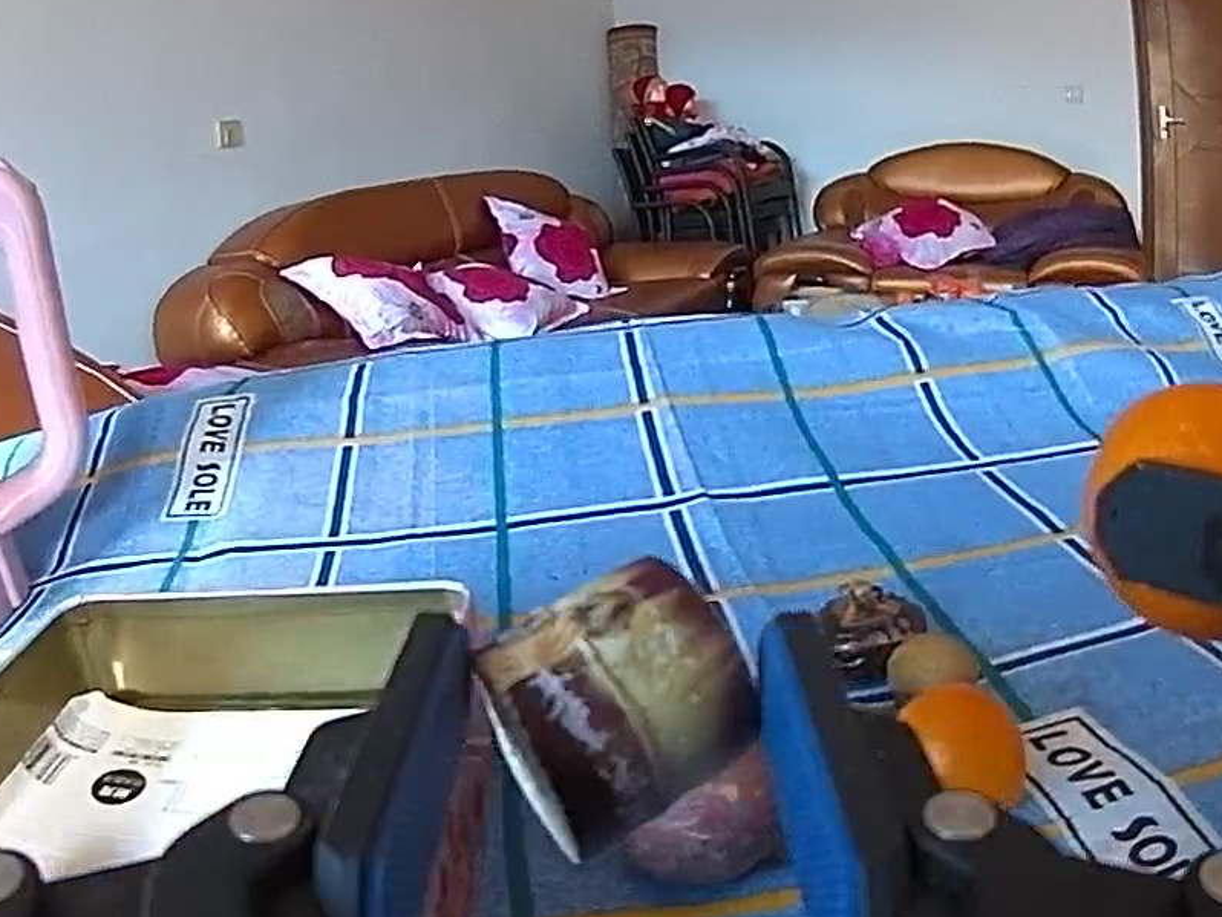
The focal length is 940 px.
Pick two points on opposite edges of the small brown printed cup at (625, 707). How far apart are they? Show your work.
True span ≈ 3.0 cm
Edge pixels: (565, 596), (677, 802)
Apparent span = √((677 - 565)² + (802 - 596)²) = 234 px
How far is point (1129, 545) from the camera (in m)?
0.125
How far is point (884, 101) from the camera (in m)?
4.098
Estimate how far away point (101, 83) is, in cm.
222.5
